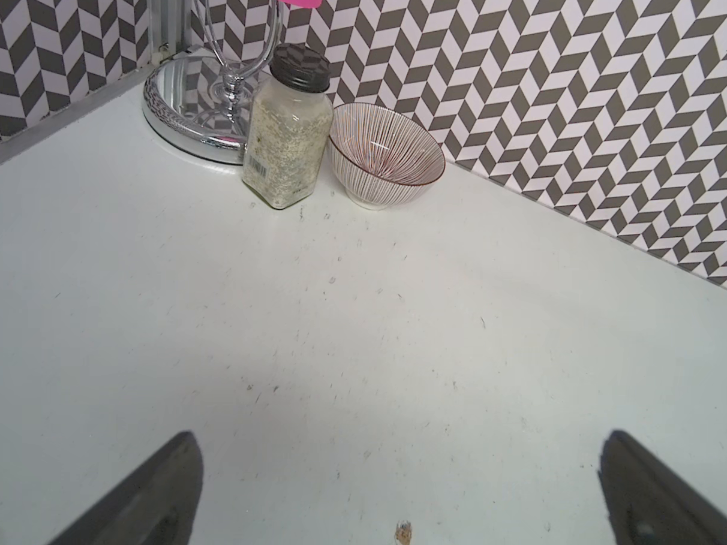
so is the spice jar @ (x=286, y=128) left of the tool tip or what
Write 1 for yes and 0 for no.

1

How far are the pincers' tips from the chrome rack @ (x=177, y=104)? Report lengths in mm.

The fingertips are 370 millimetres from the chrome rack @ (x=177, y=104).

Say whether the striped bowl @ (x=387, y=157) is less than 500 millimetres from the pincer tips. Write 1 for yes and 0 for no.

1

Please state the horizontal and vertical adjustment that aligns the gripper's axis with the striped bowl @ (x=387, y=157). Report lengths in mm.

In the gripper's frame, pointing the fingers straight at the striped bowl @ (x=387, y=157) calls for a shift of 2 millimetres right and 41 millimetres down.

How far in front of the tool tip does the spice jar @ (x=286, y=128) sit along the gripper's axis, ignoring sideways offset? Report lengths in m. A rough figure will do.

0.23 metres from the fingertips.

